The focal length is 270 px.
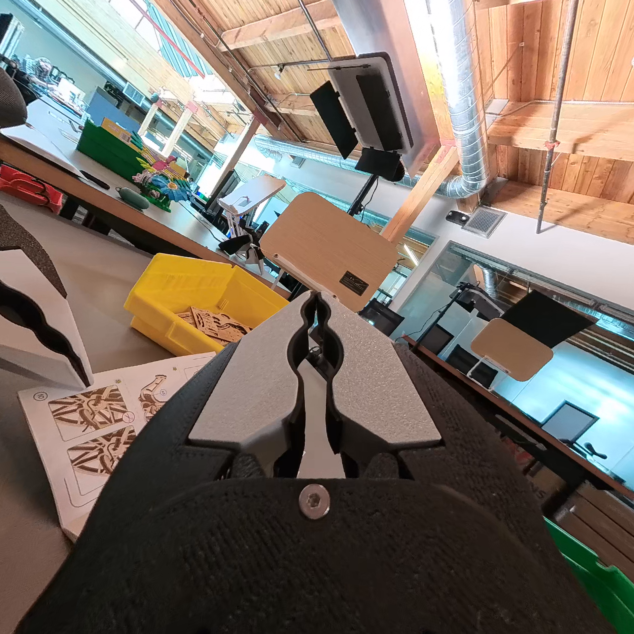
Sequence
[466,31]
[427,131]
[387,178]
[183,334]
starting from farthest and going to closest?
[427,131], [466,31], [387,178], [183,334]

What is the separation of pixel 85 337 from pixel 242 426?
0.307 meters

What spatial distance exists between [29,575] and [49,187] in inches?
96.14

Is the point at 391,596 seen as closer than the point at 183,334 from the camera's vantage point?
Yes

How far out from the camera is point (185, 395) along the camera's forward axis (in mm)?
76

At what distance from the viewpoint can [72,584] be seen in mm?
44

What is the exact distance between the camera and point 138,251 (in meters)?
0.608

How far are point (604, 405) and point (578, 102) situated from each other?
2.923m

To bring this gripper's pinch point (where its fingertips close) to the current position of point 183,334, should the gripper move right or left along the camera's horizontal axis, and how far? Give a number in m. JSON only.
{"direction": "left", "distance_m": 0.160}

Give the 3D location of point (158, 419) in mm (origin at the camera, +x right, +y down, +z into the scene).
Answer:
(-42, 27, 70)

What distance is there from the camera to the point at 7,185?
1592mm

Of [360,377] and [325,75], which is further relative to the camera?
[325,75]

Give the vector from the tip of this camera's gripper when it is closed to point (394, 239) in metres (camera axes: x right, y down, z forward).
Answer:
(0.916, -0.898, 2.979)

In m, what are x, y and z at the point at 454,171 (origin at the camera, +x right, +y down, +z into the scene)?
(1.738, -1.838, 3.370)

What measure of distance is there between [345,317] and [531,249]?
437.8cm

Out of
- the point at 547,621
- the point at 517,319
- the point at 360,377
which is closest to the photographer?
the point at 547,621

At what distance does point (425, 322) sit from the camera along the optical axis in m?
4.067

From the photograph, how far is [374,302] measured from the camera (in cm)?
293.0

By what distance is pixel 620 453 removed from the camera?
260.2 cm

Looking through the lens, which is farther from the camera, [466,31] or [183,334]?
[466,31]

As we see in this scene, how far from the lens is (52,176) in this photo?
1.559 feet

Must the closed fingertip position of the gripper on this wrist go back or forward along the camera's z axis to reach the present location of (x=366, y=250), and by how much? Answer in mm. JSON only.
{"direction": "forward", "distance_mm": 569}

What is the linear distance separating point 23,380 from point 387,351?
27.3 cm

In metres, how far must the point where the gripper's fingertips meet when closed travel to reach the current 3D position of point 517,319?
1.649

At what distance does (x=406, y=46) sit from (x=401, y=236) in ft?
5.361

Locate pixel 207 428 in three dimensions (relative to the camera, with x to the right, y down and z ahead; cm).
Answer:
(-2.8, 2.8, 6.8)

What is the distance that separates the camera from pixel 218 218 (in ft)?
5.919
